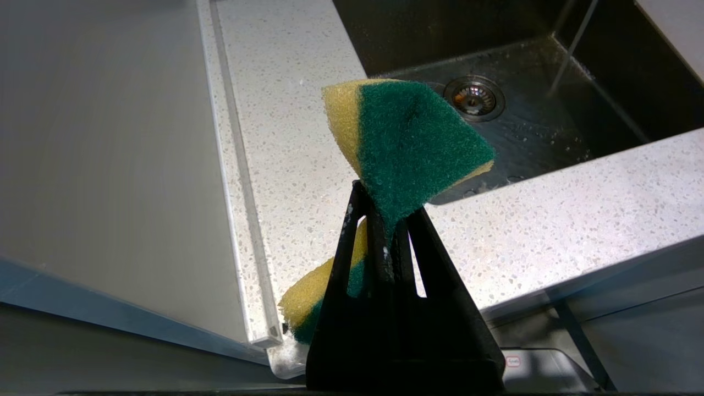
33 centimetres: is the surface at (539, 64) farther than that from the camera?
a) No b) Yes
b
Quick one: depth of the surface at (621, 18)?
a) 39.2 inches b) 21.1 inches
b
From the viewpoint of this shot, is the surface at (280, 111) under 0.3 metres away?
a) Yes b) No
b
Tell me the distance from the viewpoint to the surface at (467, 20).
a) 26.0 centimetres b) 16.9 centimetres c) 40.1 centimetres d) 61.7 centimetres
d
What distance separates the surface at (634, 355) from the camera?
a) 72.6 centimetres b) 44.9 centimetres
a
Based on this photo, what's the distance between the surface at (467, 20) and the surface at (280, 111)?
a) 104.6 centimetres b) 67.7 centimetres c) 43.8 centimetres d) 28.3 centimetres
c
